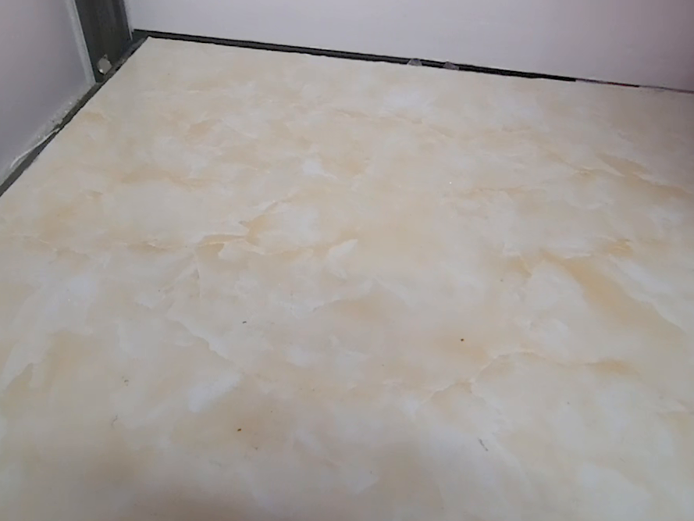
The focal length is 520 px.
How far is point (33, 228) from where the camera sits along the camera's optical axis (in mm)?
254

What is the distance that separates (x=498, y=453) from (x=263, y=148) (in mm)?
207

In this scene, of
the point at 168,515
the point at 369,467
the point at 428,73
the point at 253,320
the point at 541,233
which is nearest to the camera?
the point at 168,515

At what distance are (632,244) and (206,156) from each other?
233mm

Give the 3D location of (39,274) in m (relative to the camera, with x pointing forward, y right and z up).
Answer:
(0.233, -0.150, -0.006)

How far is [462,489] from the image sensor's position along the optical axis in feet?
0.620

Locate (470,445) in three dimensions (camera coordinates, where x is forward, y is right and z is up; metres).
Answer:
(0.201, 0.044, -0.064)

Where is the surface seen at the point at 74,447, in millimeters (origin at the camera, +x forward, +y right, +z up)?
(179, -101, -65)

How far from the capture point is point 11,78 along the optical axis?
345 mm

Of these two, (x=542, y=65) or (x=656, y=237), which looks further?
(x=542, y=65)

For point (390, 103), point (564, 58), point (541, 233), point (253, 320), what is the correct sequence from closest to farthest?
1. point (253, 320)
2. point (541, 233)
3. point (390, 103)
4. point (564, 58)

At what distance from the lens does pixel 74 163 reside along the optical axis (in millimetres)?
295

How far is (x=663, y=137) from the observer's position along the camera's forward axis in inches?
14.06

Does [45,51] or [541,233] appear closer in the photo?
[541,233]

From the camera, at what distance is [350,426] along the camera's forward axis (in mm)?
200

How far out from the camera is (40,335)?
21.0cm

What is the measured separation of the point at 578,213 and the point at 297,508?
0.211 meters

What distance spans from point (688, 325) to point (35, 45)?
435mm

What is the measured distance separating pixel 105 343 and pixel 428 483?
140 mm

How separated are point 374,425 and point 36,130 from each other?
1.101ft

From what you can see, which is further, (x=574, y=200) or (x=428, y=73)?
(x=428, y=73)

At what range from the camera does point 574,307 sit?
254 millimetres

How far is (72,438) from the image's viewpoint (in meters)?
0.181
